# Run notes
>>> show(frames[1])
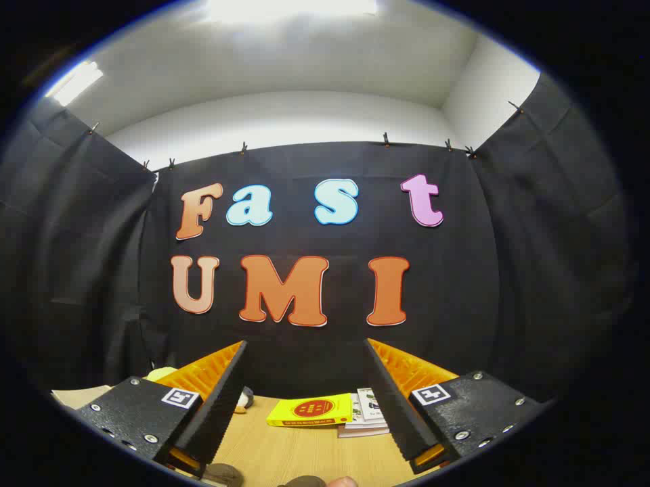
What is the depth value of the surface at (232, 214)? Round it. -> 97 centimeters
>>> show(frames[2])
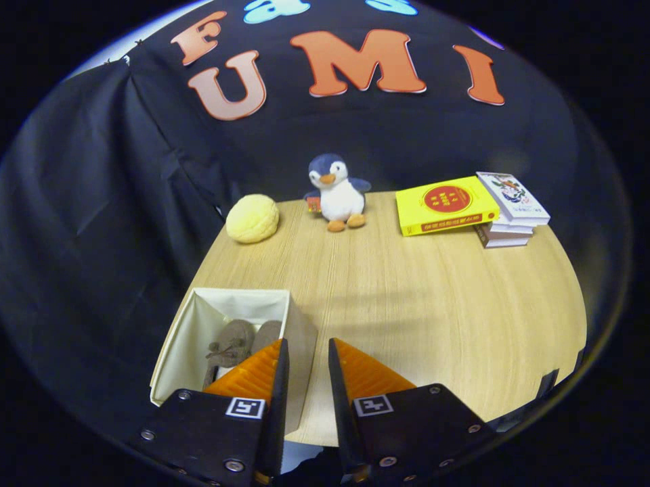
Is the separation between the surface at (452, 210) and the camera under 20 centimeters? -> no
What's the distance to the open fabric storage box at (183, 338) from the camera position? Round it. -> 28 centimeters
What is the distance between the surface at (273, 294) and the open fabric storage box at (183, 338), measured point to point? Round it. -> 19 centimeters
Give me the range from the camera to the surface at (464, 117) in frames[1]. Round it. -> 166 centimeters
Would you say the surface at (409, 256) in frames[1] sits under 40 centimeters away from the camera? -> no
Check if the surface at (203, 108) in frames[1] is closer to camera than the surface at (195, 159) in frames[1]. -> no
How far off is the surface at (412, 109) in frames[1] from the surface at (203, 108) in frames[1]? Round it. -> 231 centimeters
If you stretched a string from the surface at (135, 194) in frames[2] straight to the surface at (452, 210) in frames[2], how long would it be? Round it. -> 113 centimeters
